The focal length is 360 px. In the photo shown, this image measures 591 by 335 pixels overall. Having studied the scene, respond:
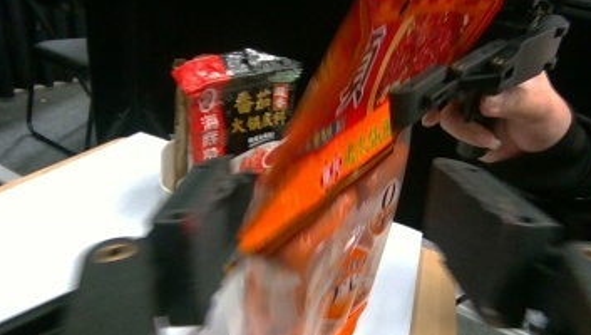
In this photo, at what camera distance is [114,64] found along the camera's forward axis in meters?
1.386

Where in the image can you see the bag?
(347, 139)

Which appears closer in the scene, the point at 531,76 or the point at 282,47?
the point at 531,76

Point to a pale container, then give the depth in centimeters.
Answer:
(166, 163), 44.1 centimeters

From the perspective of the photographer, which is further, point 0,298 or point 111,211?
point 111,211

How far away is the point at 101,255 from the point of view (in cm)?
6.8

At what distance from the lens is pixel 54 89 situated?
224.8 cm

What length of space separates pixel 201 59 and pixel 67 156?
159.4cm

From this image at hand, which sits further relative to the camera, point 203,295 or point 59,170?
point 59,170

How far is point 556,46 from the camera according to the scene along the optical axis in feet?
0.729

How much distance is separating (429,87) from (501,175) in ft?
0.548

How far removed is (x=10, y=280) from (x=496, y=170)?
453 mm

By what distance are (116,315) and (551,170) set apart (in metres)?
0.332

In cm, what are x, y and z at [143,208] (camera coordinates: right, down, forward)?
(-19.5, 5.3, 46.6)

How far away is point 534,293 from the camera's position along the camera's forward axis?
0.066m

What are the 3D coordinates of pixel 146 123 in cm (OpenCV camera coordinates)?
(-57.9, -17.2, 142.0)

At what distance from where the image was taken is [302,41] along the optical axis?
97.5 cm

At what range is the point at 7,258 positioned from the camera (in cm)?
36.1

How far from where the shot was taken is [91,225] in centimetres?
42.2
